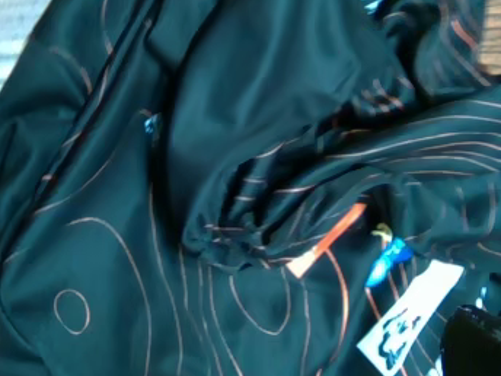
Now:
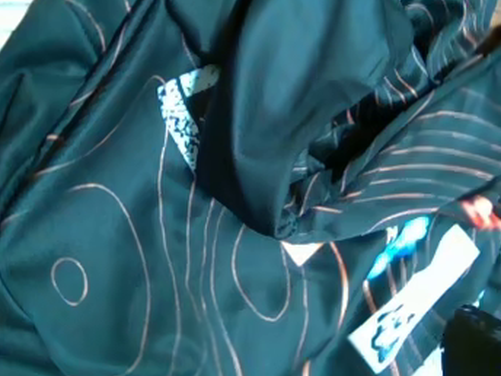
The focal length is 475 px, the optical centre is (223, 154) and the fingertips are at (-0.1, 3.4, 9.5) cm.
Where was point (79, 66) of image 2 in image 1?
[68, 109]
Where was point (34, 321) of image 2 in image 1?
[39, 353]
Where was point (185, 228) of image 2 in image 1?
[179, 252]
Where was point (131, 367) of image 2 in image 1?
out of view
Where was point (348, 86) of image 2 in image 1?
[312, 100]
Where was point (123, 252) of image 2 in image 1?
[121, 280]
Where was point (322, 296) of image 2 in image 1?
[324, 306]
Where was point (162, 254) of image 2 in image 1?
[159, 278]
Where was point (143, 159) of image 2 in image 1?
[134, 190]
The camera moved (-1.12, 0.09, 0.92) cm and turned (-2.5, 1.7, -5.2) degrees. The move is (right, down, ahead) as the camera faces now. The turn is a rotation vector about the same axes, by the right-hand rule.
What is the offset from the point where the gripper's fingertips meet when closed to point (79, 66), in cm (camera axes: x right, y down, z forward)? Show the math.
Match in image 1: (68, 109)
Lens distortion: small
Without the rotation = (68, 109) rotated by (2.5, -1.7, 5.2) degrees = (57, 73)
Parallax in x = 57 - 79 = -22 px
Pixels from centre = 57 - 223 = -166 px
Depth = (focal length * move right - pixels from centre * move ahead) / parallax = (475 * (-1.12) - (-166) * 0.92) / (-22) = (-532 - (-152.72)) / (-22) = -379.28 / (-22) = 17.2 cm
Right of the camera = (x - centre x) * depth / focal length = (79 - 223) * 17.2 / 475 = -5.2 cm
Down from the camera = (y - centre y) * depth / focal length = (66 - 154) * 17.2 / 475 = -3.2 cm
From the fingertips = (right, down, depth) - fingertips = (-5.2, -3.2, 17.2) - (-0.1, 3.4, 9.5) = (-5.1, -6.6, 7.7) cm
Between the fingers? no
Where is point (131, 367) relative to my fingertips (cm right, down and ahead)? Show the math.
Match in image 1: out of view, so can't triangulate
Estimated depth: about 16.1 cm
Right of the camera = (x - centre x) * depth / focal length = (131 - 223) * 16.1 / 475 = -3.1 cm
Down from the camera = (y - centre y) * depth / focal length = (367 - 154) * 16.1 / 475 = 7.2 cm
From the fingertips = (right, down, depth) - fingertips = (-3.1, 7.2, 16.1) - (-0.1, 3.4, 9.5) = (-3.0, 3.8, 6.6) cm
Between the fingers? no
